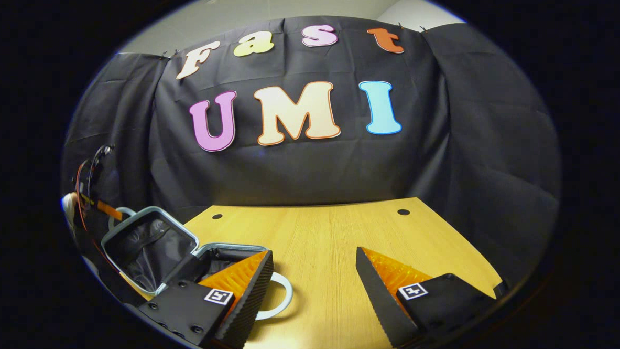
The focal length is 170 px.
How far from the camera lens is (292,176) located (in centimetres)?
73.7

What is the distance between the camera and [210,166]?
70.5 cm

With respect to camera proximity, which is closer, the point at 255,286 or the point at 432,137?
the point at 255,286

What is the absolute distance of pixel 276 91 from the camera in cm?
64.4

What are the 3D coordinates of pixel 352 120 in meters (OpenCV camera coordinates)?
(0.184, -0.265, 0.679)

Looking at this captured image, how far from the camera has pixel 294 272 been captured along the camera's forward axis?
0.37m

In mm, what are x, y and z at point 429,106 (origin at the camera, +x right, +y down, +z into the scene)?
(623, -414, 641)

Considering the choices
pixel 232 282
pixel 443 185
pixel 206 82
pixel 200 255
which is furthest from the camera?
pixel 443 185

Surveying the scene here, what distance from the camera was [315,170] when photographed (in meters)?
0.73

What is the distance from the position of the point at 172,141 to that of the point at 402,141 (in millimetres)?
1189

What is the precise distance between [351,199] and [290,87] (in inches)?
25.43

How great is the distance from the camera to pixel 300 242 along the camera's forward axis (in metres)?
0.51

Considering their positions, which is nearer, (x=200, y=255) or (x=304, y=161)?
(x=200, y=255)

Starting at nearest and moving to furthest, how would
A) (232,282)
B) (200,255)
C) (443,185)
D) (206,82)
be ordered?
(232,282) → (200,255) → (206,82) → (443,185)

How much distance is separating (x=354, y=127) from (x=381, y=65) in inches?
17.18

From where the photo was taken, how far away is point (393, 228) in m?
0.53

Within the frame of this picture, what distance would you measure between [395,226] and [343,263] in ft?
0.91

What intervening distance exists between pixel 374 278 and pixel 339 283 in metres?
0.31

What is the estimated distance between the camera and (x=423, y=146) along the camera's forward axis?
69.6 cm

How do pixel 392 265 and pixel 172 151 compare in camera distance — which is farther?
pixel 172 151

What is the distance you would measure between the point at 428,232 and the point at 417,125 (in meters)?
0.56

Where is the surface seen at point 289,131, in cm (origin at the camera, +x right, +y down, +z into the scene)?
(-8.7, -20.8, 68.8)

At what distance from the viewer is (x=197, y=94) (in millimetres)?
628
